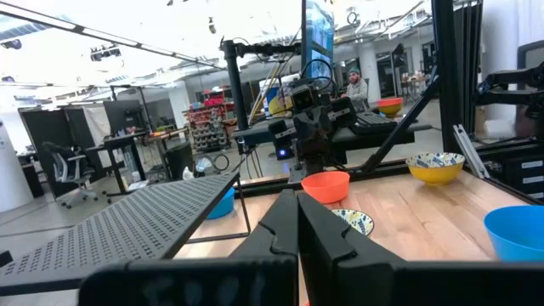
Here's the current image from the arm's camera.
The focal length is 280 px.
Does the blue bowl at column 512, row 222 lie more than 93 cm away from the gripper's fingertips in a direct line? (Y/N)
N
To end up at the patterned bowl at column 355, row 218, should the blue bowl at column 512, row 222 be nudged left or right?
Left
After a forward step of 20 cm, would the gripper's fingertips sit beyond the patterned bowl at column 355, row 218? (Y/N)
N
